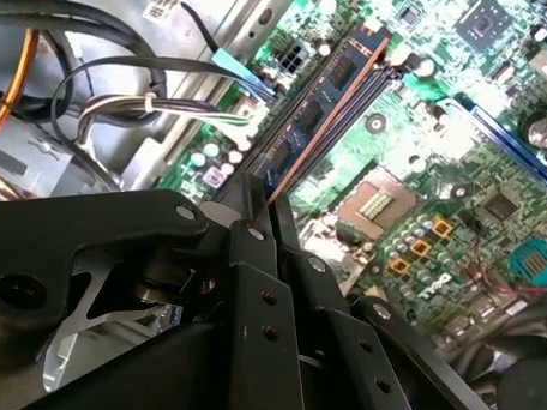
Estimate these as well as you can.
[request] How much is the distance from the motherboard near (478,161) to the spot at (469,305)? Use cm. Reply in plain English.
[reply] The vector from the motherboard near (478,161) to the spot at (469,305) has a length of 11.8 centimeters.
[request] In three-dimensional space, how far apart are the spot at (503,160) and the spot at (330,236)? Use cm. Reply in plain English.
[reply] A straight line from the spot at (503,160) to the spot at (330,236) would be 11.4 centimeters long.
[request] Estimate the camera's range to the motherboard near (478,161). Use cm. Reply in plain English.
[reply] The z-distance from the camera to the motherboard near (478,161) is 29.9 centimeters.
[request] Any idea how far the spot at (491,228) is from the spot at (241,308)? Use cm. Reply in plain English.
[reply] Taking depth into account, the spot at (491,228) and the spot at (241,308) are 28.5 centimeters apart.
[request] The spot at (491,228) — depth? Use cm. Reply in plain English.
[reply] The z-distance from the camera to the spot at (491,228) is 32.6 centimeters.
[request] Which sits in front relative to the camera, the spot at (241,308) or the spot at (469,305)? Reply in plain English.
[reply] Comparing the spot at (241,308) and the spot at (469,305), the smaller distance from the camera belongs to the spot at (241,308).
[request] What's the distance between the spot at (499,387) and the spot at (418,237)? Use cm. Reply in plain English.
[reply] The spot at (499,387) and the spot at (418,237) sit about 10.0 centimeters from each other.
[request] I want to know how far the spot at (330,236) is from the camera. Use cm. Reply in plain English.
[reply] The z-distance from the camera to the spot at (330,236) is 31.2 centimeters.
